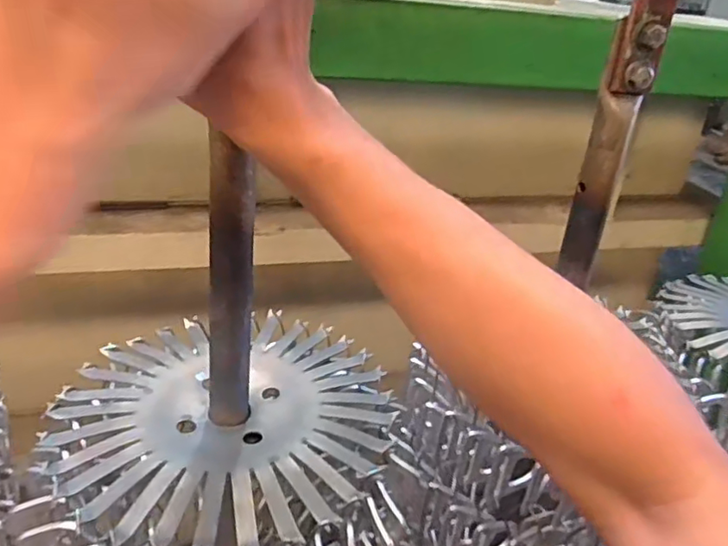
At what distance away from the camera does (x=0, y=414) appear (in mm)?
389

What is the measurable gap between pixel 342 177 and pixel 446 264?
0.185 feet

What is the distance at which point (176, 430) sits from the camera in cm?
36.8

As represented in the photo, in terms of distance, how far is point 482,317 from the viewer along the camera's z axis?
24.4 cm

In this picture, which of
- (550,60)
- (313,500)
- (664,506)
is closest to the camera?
(664,506)

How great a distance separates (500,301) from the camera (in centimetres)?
23.9

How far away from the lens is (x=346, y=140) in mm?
244

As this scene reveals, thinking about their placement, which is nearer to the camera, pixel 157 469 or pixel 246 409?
pixel 157 469

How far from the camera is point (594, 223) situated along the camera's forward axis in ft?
1.304

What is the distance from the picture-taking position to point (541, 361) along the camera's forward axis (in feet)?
0.785

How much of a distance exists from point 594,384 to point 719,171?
816 mm

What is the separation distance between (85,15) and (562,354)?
0.662 feet

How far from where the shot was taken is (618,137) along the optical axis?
14.43 inches

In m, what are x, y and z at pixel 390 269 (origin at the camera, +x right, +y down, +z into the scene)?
(0.012, -0.003, 0.251)

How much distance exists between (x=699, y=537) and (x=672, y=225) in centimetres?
82.1

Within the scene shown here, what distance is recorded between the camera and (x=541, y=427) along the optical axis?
0.253m

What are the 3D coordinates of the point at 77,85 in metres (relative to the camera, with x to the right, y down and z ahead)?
(-0.072, -0.047, 0.141)

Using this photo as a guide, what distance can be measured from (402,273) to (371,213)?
0.029 metres

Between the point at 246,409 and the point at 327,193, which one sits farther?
the point at 246,409

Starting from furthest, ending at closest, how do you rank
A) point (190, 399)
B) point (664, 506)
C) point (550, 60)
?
point (550, 60) > point (190, 399) > point (664, 506)

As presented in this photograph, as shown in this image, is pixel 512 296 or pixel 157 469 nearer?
pixel 512 296

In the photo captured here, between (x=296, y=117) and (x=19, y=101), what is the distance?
117 mm

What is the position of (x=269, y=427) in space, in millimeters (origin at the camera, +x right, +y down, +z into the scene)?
(-59, 94, 380)
